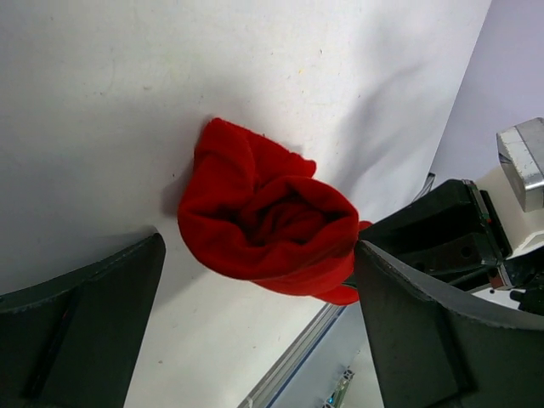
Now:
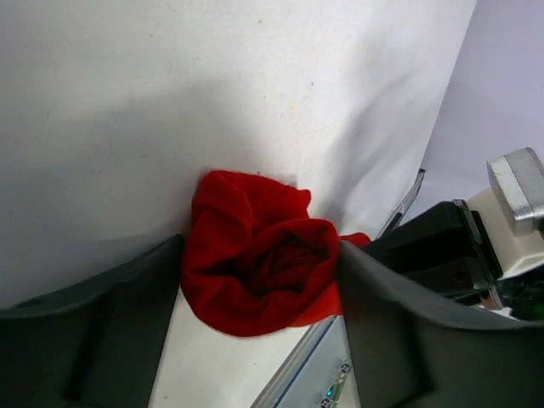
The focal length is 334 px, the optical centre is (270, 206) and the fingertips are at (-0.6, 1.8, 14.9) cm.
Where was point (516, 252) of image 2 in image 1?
[526, 228]
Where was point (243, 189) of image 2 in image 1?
[247, 139]
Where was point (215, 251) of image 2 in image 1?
[216, 195]
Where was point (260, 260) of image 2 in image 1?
[260, 214]
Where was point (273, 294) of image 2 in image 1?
[275, 243]
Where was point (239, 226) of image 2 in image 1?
[241, 174]
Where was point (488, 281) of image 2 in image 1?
[496, 257]
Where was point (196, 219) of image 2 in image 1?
[198, 165]
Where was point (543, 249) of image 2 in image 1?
out of view
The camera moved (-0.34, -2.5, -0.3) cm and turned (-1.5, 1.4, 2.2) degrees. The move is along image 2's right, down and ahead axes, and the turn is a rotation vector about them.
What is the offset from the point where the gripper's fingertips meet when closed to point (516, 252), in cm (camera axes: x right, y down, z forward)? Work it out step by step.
Same point in image 1: (526, 228)
Lens distortion: small
With the camera's turn undone = (526, 228) rotated by (1.5, -1.4, -2.2) degrees = (514, 209)
Parallax in y = 209 - 252 = -43 px
Pixels from centre = 209 - 206 = 3 px
Depth = (focal length * move down - pixels from centre * move ahead) / parallax = (334 * (-2.5) - 3 * (-0.3)) / (-43) = (-835 - (-0.9)) / (-43) = -834.1 / (-43) = 19.4 cm
Right of the camera ~ 14.5 cm
Down from the camera ~ 2.7 cm
From the fingertips = (right, down, depth) - fingertips = (14.5, 2.7, 19.4) - (-0.6, 1.8, 14.9) = (15.1, 0.9, 4.5) cm
Between the fingers? no
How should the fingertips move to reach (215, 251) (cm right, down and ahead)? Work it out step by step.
Same point in image 1: (216, 195)
Lens distortion: small
With the camera's turn undone = (216, 195) rotated by (1.5, -1.4, -2.2) degrees = (207, 188)
Parallax in y = 188 - 251 = -63 px
Pixels from centre = 188 - 206 = -18 px
Depth = (focal length * move down - pixels from centre * move ahead) / parallax = (334 * (-2.5) - (-18) * (-0.3)) / (-63) = (-835 - 5.4) / (-63) = -840.4 / (-63) = 13.3 cm
Right of the camera = (x - centre x) * depth / focal length = (215 - 270) * 13.3 / 334 = -2.2 cm
Down from the camera = (y - centre y) * depth / focal length = (251 - 206) * 13.3 / 334 = 1.8 cm
From the fingertips = (right, down, depth) - fingertips = (-2.2, 1.8, 13.3) - (-0.6, 1.8, 14.9) = (-1.6, 0.0, -1.6) cm
Between the fingers? maybe
